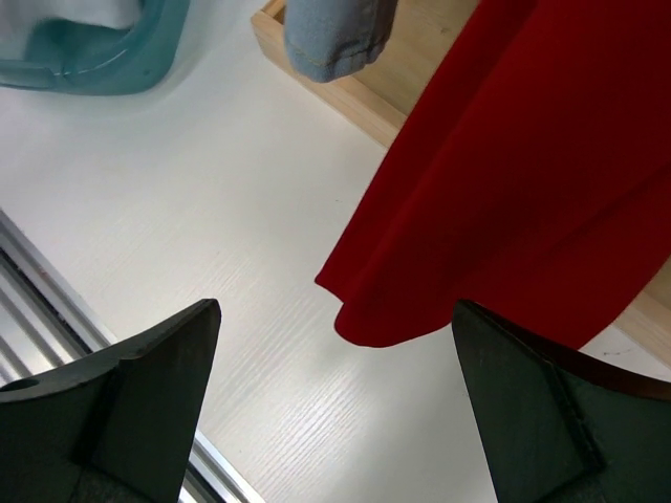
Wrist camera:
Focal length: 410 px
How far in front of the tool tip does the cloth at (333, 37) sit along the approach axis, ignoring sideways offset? The along-axis distance from the fingertips to the cloth at (333, 37) works out to 0.093 meters.
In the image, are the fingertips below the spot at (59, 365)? No.
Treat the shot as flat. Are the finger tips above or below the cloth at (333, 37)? In the shot, the finger tips are below the cloth at (333, 37).
